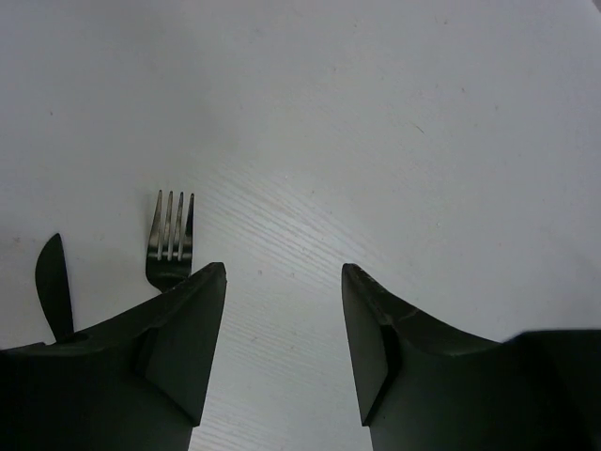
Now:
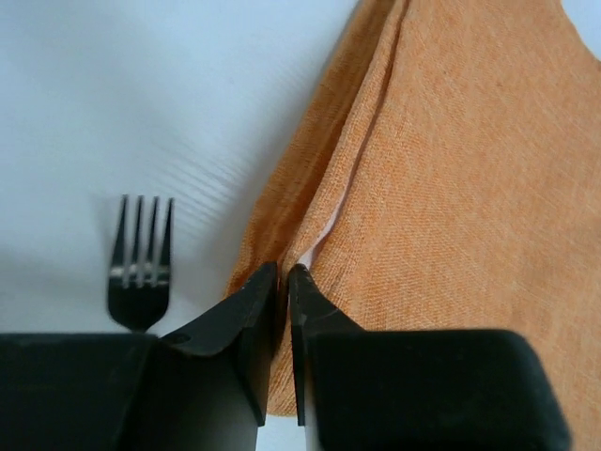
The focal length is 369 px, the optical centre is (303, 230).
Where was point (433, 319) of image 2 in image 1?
hidden
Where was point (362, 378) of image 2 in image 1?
on the gripper
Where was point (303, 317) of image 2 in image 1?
on the gripper
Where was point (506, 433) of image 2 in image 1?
on the gripper
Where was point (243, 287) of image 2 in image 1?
on the gripper
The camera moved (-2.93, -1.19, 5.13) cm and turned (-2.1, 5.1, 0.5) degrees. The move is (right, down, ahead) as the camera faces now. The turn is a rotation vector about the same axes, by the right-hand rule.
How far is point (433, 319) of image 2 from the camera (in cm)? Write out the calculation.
In image 1: hidden, so can't triangulate
Estimated depth: about 23.6 cm
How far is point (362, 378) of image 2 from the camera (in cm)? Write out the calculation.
In image 1: it moves with the camera, so can't triangulate
Estimated depth: about 3.2 cm
